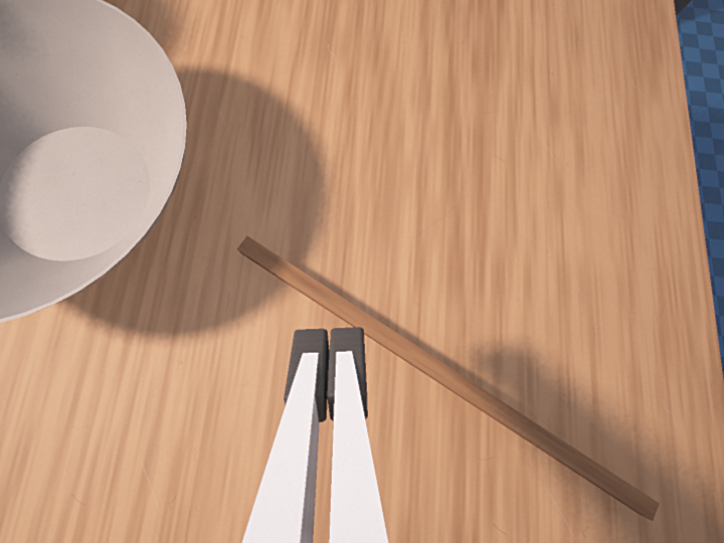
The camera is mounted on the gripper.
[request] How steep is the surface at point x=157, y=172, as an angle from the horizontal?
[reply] 48°
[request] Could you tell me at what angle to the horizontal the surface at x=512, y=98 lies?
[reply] 0°
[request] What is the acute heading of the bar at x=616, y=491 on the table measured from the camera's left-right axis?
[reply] 33°
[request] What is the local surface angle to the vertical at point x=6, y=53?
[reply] 37°
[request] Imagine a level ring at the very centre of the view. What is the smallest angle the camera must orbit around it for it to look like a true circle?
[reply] 13°
